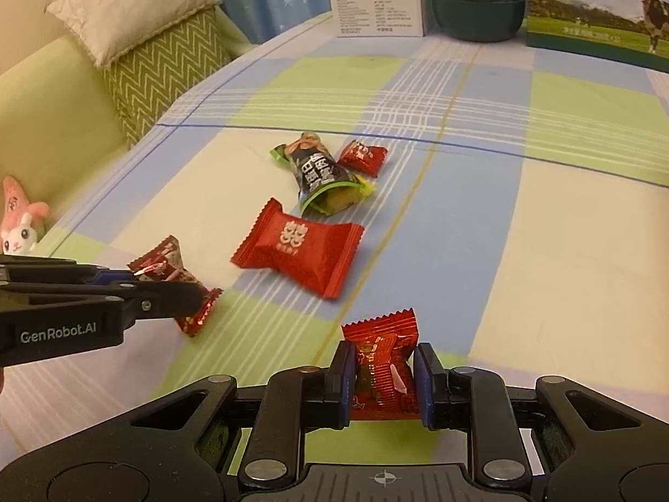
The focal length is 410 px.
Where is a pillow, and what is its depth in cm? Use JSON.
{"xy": [118, 10], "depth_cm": 81.0}
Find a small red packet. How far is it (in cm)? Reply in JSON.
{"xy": [314, 253], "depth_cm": 22.4}
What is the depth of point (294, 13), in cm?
108.4
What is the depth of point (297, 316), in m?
0.221
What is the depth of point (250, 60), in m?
0.525
